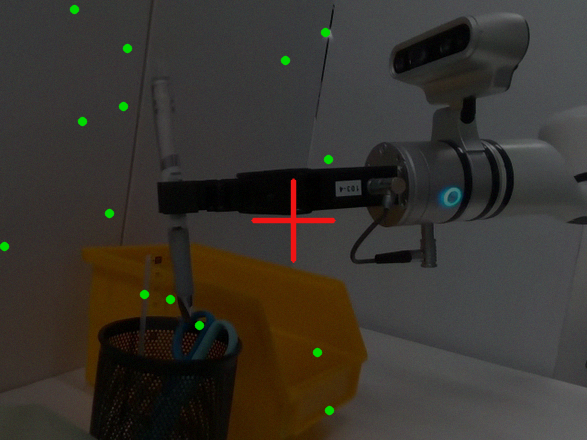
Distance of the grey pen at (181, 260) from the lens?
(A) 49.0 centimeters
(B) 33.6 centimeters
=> (B) 33.6 centimeters
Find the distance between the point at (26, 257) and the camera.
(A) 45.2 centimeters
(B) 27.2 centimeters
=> (A) 45.2 centimeters
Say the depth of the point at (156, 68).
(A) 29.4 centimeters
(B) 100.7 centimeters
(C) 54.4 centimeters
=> (C) 54.4 centimeters
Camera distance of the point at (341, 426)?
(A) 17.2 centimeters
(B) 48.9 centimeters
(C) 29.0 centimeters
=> (B) 48.9 centimeters
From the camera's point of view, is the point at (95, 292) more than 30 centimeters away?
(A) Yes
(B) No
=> (A) Yes
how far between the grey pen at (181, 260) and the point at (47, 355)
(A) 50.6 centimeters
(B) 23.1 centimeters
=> (B) 23.1 centimeters
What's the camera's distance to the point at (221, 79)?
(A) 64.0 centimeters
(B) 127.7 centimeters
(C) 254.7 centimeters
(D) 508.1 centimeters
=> (A) 64.0 centimeters
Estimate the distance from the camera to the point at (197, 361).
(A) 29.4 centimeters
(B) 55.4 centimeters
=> (A) 29.4 centimeters
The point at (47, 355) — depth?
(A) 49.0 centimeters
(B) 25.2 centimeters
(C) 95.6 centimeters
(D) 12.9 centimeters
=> (A) 49.0 centimeters
